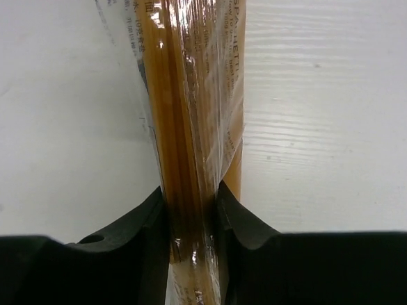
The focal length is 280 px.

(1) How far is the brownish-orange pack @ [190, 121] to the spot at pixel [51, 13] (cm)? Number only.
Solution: 10.7
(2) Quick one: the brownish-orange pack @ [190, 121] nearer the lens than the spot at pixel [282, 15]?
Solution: yes
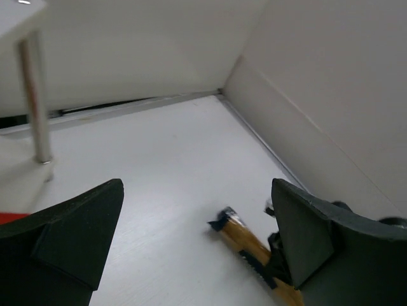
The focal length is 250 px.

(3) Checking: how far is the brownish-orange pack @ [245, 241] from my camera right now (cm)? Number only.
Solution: 55.4
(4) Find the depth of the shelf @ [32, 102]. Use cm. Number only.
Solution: 34.4
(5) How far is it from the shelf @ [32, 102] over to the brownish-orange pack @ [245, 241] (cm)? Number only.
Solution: 47.2
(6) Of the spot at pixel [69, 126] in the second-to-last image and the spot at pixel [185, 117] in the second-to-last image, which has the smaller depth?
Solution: spot at pixel [185, 117] in the second-to-last image
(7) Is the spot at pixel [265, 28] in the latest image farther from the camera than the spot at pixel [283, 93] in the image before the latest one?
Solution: yes
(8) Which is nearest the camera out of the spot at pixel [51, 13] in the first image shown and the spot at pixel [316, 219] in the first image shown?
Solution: spot at pixel [51, 13] in the first image shown
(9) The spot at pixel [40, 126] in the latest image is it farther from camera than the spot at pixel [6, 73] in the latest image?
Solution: no
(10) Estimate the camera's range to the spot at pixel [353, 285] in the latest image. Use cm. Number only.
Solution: 6.9
